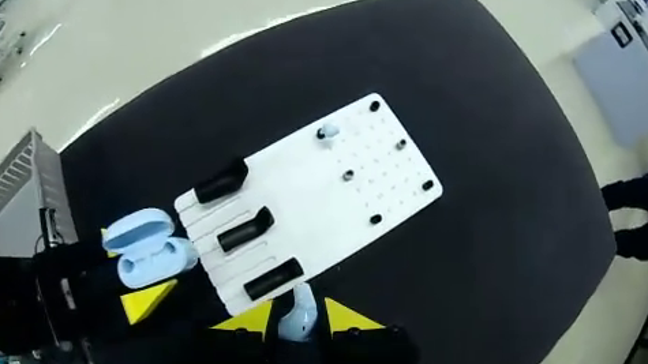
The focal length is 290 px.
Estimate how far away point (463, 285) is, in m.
0.319
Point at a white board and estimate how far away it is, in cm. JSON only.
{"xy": [339, 173], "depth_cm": 33.7}
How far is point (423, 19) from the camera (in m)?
0.406
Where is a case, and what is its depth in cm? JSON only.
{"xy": [149, 244], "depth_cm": 15.3}
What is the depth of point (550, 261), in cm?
32.7
